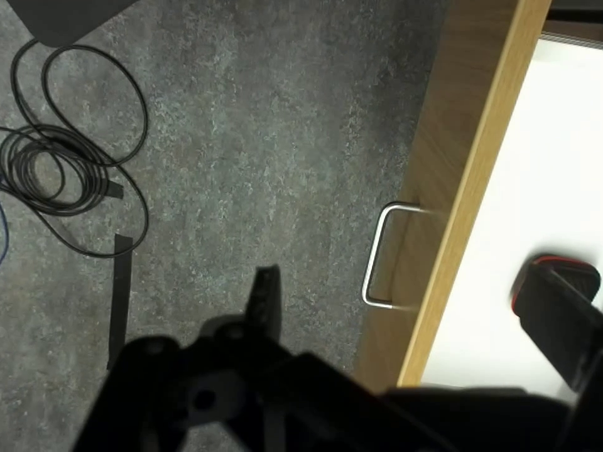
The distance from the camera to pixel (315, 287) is 133.0 centimetres.
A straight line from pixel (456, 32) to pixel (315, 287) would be 101.9 centimetres long.
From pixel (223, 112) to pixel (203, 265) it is 44.0 centimetres.
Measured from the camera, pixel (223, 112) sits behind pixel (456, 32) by 75.5 centimetres.
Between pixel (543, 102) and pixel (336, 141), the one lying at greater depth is pixel (336, 141).
